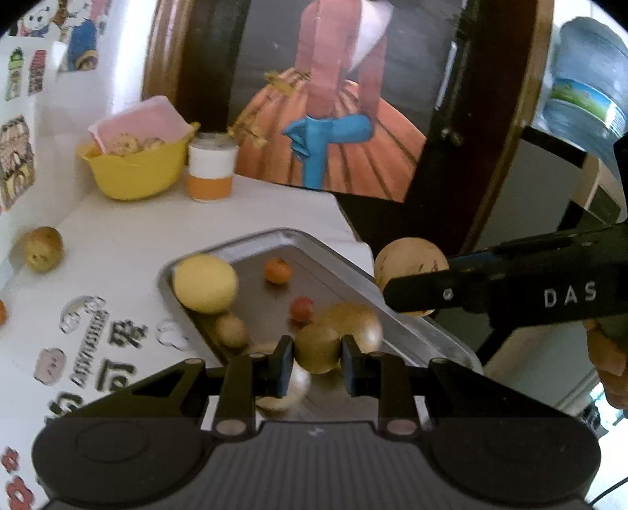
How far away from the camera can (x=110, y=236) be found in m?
0.321

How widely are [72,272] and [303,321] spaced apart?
0.278 metres

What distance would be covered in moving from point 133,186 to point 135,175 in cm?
2.4

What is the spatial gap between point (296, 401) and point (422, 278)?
0.406 ft

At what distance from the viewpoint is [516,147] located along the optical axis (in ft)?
1.951

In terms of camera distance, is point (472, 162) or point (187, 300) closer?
point (187, 300)

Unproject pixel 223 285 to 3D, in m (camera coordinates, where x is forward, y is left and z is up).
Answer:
(0.245, 0.080, -0.012)

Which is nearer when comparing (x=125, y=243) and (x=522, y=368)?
(x=125, y=243)

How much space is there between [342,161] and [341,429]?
84.0cm

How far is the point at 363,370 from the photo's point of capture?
10.6cm

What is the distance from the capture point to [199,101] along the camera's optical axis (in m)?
0.630

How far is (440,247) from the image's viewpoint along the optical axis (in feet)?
3.031

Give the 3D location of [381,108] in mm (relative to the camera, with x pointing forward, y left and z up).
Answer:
(730, -189, 472)

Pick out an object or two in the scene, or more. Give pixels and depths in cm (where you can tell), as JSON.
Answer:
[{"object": "white worktop", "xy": [130, 235], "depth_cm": 33.2}, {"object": "round tan fruit", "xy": [410, 261], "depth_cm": 14.9}, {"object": "small brown fruit", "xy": [316, 347], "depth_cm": 14.0}, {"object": "big yellow fruit", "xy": [205, 283], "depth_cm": 23.5}, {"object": "brownish fruit", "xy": [43, 249]}, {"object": "metal tray", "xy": [395, 318]}]

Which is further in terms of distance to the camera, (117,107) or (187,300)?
(117,107)

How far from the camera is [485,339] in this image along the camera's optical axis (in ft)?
2.329

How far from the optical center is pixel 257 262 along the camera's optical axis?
34.1cm

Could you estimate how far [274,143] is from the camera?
2.448ft
